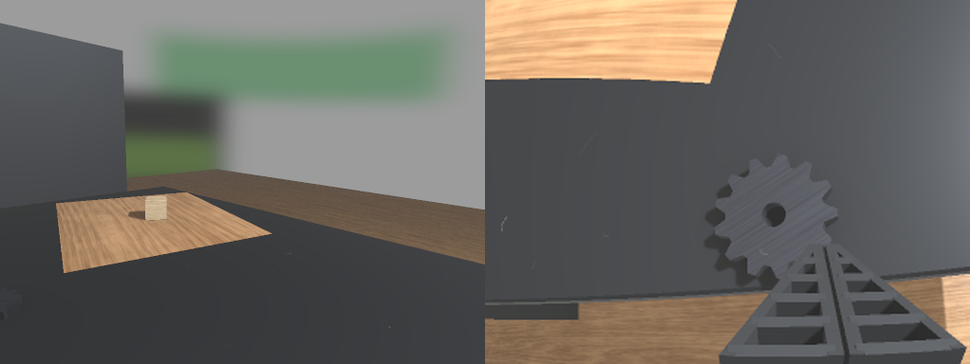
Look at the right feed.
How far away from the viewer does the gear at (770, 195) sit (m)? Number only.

0.20

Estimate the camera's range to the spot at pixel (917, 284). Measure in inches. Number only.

32

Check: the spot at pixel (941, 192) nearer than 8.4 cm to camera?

No

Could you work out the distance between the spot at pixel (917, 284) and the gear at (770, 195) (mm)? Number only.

732

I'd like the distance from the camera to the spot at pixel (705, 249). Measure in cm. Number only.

21

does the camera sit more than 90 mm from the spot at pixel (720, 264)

Yes

